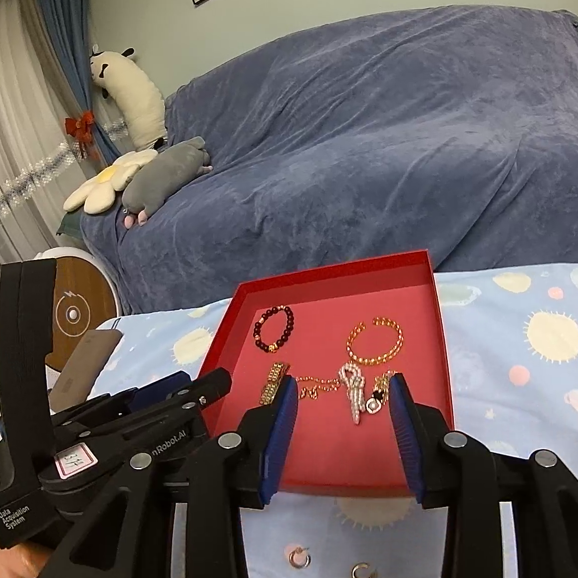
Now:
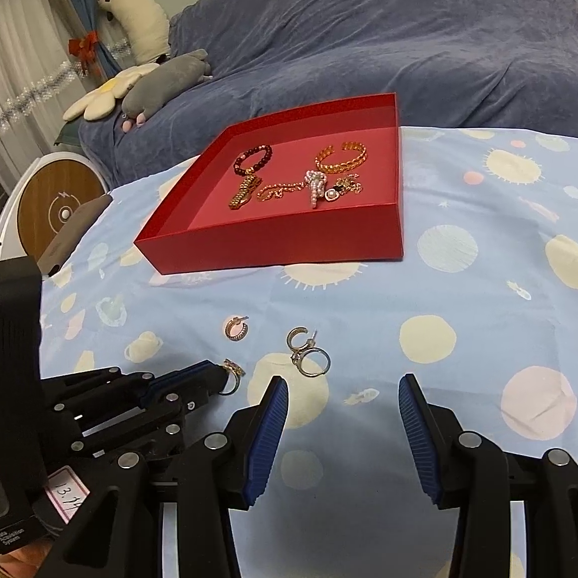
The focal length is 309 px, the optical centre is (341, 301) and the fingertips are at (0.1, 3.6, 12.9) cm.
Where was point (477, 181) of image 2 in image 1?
[523, 380]
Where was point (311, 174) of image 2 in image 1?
[347, 374]
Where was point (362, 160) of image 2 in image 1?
[399, 347]
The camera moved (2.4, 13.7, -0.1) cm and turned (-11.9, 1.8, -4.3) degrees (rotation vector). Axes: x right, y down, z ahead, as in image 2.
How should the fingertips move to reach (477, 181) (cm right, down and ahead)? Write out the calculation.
In image 1: (523, 380)
Lens distortion: too large to triangulate
Estimated depth ~ 24.7 cm
Right of the camera ~ 12.3 cm
Down from the camera ~ -10.9 cm
From the fingertips = (right, down, depth) - fingertips = (12.3, -10.9, 24.7) - (0.1, 3.6, 12.9) = (12.2, -14.5, 11.8) cm
Between the fingers? no
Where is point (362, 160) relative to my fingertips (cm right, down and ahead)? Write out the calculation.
In image 1: (399, 347)
Lens distortion: too large to triangulate
Estimated depth ~ 30.6 cm
Right of the camera ~ 2.2 cm
Down from the camera ~ -15.0 cm
From the fingertips = (right, down, depth) - fingertips = (2.2, -15.0, 30.6) - (0.1, 3.6, 12.9) = (2.1, -18.6, 17.7) cm
Between the fingers? no
